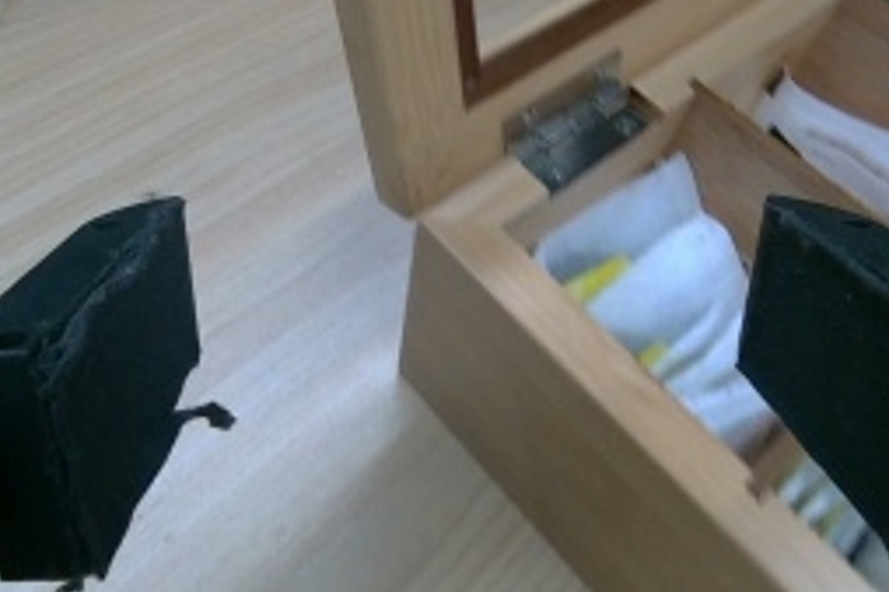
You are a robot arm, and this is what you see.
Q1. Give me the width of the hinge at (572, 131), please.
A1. Approximately 18 millimeters.

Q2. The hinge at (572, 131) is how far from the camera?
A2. Close to 174 millimeters.

